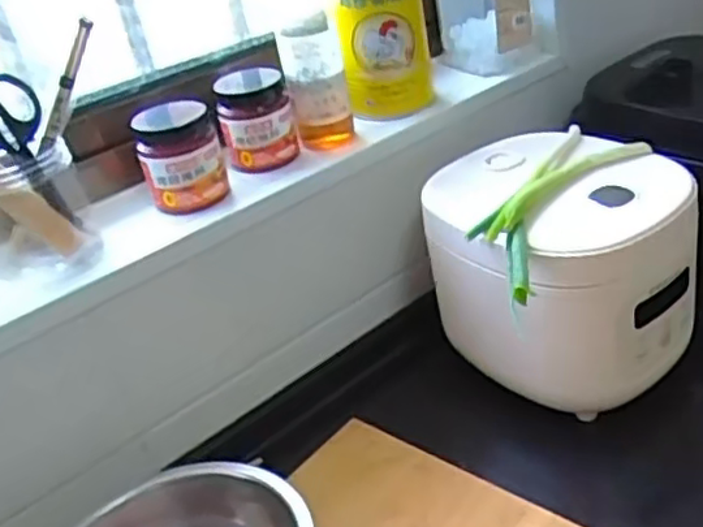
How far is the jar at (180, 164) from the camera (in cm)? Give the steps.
Opposite edges: (165, 102), (198, 211)
Actual size ≈ 10.1 cm
Apparent size = √((198 - 165)² + (211 - 102)²) = 114 px
Focal length ≈ 790 px
Depth = focal length × actual size / apparent size = 790 × 10.1 / 114 = 70.0 cm
